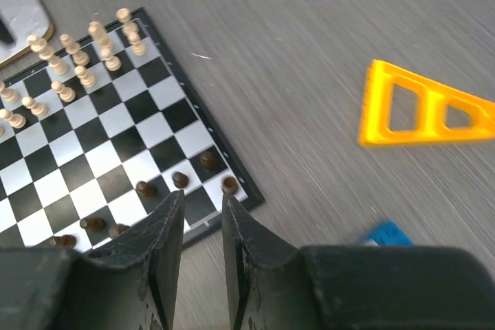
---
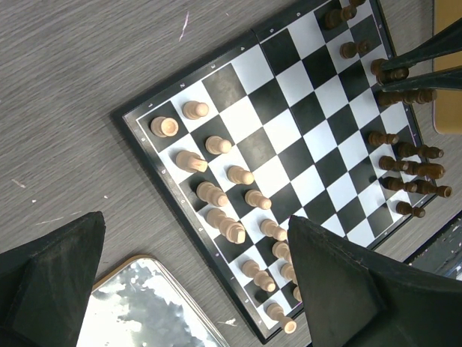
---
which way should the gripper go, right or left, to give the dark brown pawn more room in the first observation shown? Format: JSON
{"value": "right"}
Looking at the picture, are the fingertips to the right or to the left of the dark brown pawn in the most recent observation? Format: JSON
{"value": "left"}
